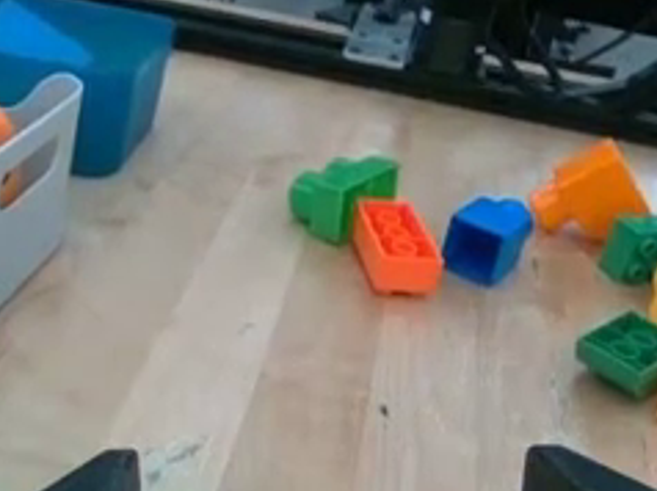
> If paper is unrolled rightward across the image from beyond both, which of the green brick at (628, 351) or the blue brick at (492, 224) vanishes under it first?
The blue brick.
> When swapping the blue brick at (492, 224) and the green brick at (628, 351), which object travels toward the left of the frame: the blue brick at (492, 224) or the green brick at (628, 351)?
The green brick.
